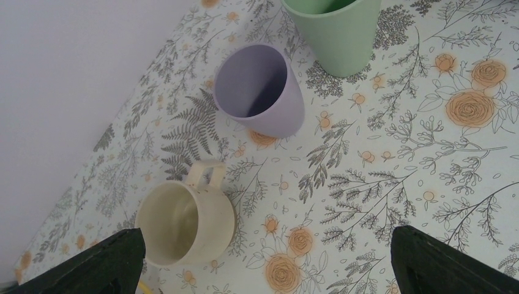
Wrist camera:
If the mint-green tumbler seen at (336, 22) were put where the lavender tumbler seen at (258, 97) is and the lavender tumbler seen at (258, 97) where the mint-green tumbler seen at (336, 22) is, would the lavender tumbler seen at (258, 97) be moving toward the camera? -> yes
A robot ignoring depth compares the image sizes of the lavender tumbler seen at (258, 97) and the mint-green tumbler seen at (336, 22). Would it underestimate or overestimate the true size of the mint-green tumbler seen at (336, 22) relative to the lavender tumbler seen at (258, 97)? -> overestimate
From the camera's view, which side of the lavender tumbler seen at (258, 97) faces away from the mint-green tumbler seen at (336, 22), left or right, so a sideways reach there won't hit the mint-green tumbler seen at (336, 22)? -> left
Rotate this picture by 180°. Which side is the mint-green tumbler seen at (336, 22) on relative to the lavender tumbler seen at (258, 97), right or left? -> left
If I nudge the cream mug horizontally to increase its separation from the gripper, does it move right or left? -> left
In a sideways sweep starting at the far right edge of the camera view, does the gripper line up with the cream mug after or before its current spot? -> after
